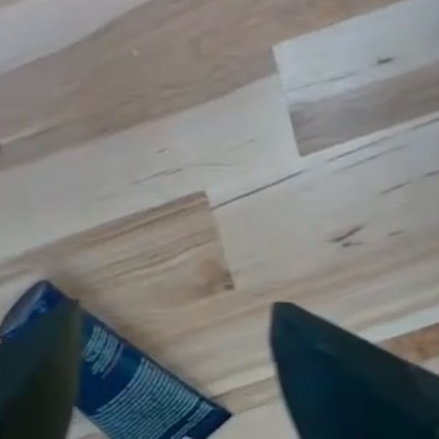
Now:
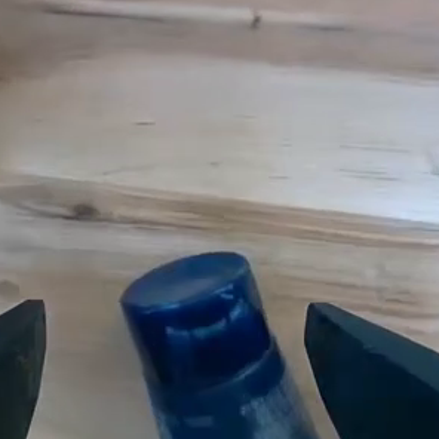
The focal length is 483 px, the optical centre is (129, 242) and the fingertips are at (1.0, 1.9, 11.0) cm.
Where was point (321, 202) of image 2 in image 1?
[83, 225]
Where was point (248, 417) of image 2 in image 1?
[87, 359]
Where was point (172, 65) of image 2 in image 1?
out of view
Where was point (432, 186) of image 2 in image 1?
[135, 190]
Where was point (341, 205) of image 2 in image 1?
[95, 221]
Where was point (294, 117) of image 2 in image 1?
[48, 187]
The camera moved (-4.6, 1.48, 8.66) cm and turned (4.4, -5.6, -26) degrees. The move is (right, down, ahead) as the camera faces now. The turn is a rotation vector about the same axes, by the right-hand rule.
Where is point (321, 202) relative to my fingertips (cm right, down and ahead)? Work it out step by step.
Match in image 1: (83, 225)
Lens distortion: small
With the camera's turn undone = (83, 225) rotated by (-4.4, 5.6, 26) degrees = (133, 253)
Parallax in x = 133 - 321 = -188 px
Pixels from centre = 133 - 129 = 4 px
Depth = (focal length * move right - pixels from centre * move ahead) / parallax = (483 * (-4.6) - 4 * 8.66) / (-188) = (-2221.8 - 34.64) / (-188) = -2256.44 / (-188) = 12.0 cm
Right of the camera = (x - centre x) * depth / focal length = (321 - 129) * 12.0 / 483 = 4.8 cm
Down from the camera = (y - centre y) * depth / focal length = (202 - 242) * 12.0 / 483 = -1.0 cm
Offset = (right, down, depth) - fingertips = (4.8, -1.0, 12.0) - (1.0, 1.9, 11.0) = (3.8, -2.9, 1.0) cm
Would closing now pinch that exact spot? no
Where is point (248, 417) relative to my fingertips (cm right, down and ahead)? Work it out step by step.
Match in image 1: (87, 359)
Lens distortion: small
With the camera's turn undone = (87, 359) rotated by (-4.4, 5.6, 26) degrees = (77, 376)
Parallax in x = 77 - 248 = -171 px
Pixels from centre = 77 - 129 = -52 px
Depth = (focal length * move right - pixels from centre * move ahead) / parallax = (483 * (-4.6) - (-52) * 8.66) / (-171) = (-2221.8 - (-450.32)) / (-171) = -1771.48 / (-171) = 10.4 cm
Right of the camera = (x - centre x) * depth / focal length = (248 - 129) * 10.4 / 483 = 2.6 cm
Down from the camera = (y - centre y) * depth / focal length = (417 - 242) * 10.4 / 483 = 3.8 cm
Offset = (right, down, depth) - fingertips = (2.6, 3.8, 10.4) - (1.0, 1.9, 11.0) = (1.6, 1.9, -0.6) cm
Would closing now pinch that exact spot? maybe
